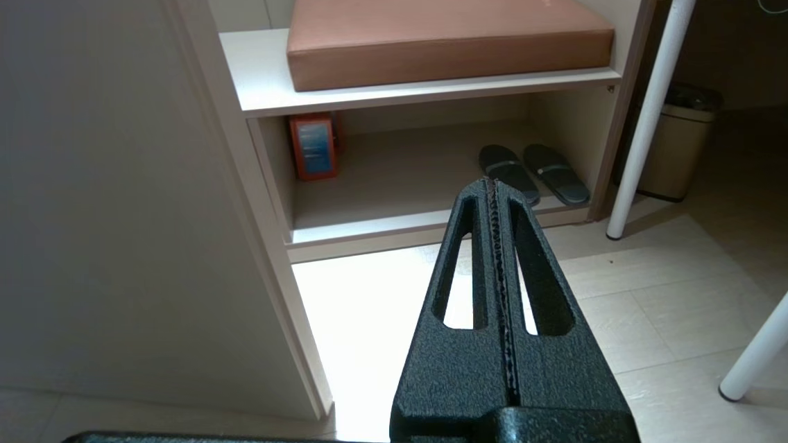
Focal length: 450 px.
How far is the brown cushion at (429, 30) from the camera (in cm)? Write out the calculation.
True span ≈ 69.4 cm
Endpoints: (288, 42), (600, 16)
Span in pixels = √((600 - 288)² + (42 - 16)²) = 313 px
Depth = focal length × true span / span in pixels = 450 × 69.4 / 313 = 99.8 cm
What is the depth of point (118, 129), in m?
0.458
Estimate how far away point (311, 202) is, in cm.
124.0
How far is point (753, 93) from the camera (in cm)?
184.3
